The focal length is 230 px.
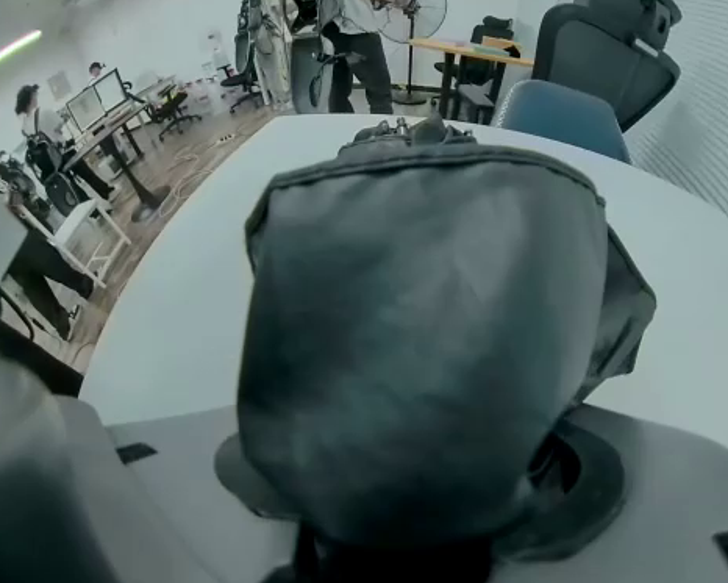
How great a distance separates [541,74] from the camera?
33.4cm

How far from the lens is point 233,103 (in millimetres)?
2245

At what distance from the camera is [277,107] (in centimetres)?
221.1

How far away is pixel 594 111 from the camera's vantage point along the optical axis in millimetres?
243

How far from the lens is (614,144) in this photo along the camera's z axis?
10.13 inches

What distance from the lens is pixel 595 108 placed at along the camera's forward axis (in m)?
0.24

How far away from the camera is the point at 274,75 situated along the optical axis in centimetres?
196.2

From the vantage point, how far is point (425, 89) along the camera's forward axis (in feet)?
7.36

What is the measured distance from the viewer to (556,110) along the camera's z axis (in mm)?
262
